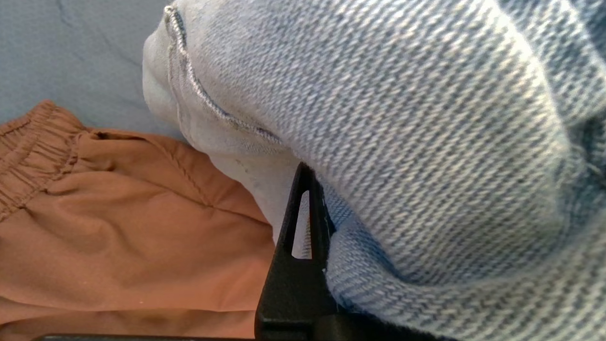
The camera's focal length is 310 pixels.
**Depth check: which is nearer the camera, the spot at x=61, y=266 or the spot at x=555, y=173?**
The spot at x=555, y=173.

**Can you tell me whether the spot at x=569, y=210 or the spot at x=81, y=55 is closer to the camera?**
The spot at x=569, y=210.

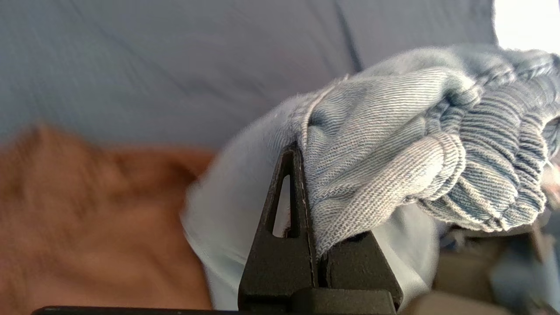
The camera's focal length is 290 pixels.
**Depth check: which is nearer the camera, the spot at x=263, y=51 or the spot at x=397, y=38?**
The spot at x=263, y=51.

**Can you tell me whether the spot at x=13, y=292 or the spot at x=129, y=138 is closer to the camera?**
The spot at x=13, y=292.

